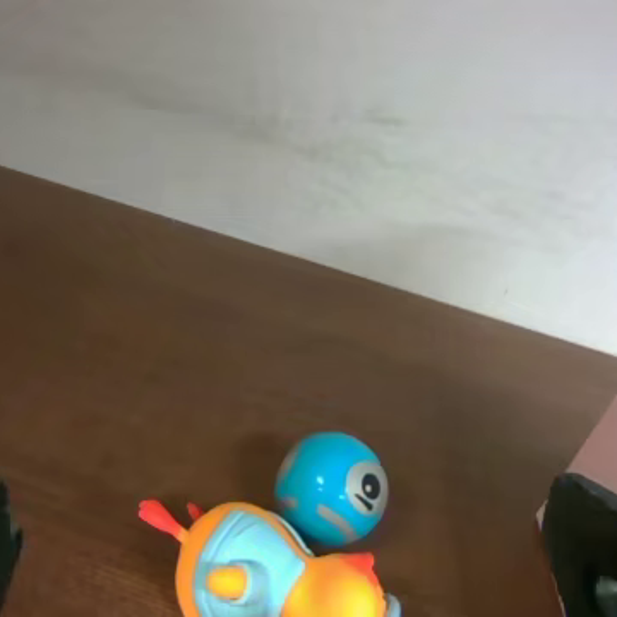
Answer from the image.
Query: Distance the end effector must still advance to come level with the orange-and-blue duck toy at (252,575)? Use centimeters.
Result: about 8.1 cm
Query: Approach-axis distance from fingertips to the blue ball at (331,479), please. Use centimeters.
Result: about 13.7 cm
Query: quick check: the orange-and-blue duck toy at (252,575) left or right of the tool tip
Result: left
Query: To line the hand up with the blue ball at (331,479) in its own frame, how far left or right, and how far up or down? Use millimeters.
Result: 22 mm to the right, 121 mm down
